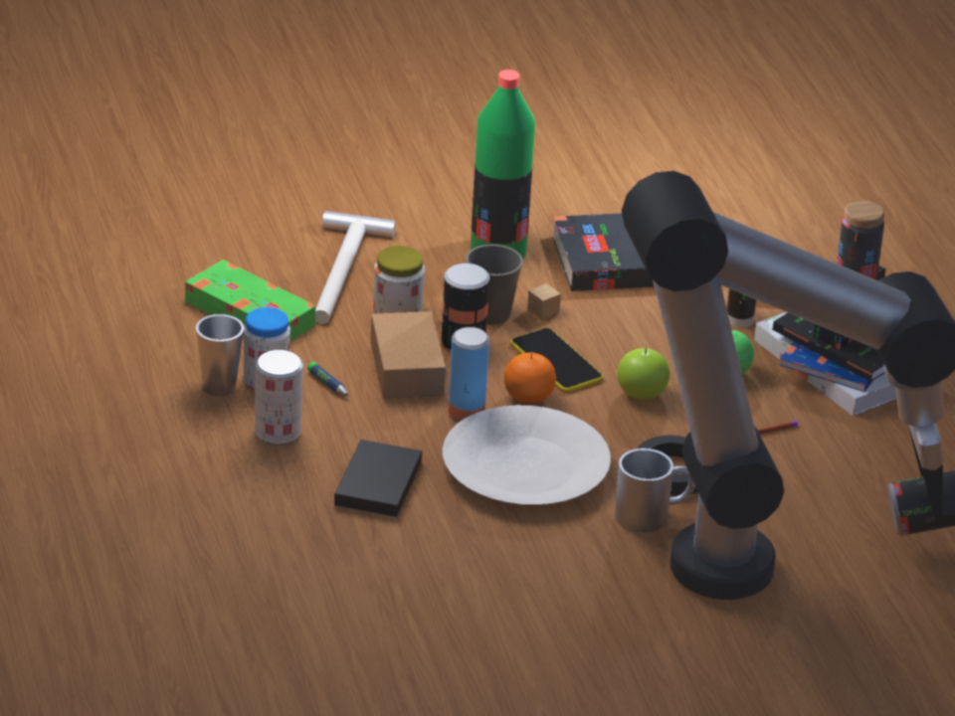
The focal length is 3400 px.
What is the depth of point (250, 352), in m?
4.860
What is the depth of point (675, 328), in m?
4.322
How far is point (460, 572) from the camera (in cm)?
457.0
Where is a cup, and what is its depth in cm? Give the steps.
Location: (500, 277)
Endpoints: (489, 245), (511, 311)
Apparent span = sqrt((511 - 489)**2 + (311 - 245)**2) = 70 px
Actual span ~ 10.6 cm
Depth = focal length * actual span / apparent span = 3400 * 10.6 / 70 = 514.9 cm
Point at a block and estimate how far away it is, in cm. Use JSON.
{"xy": [543, 301], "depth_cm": 506.8}
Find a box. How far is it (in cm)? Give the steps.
Location: (407, 355)
Endpoints: (374, 356), (441, 353)
Apparent span = sqrt((441 - 374)**2 + (356 - 353)**2) = 67 px
Actual span ~ 9.8 cm
Depth = focal length * actual span / apparent span = 3400 * 9.8 / 67 = 497.3 cm
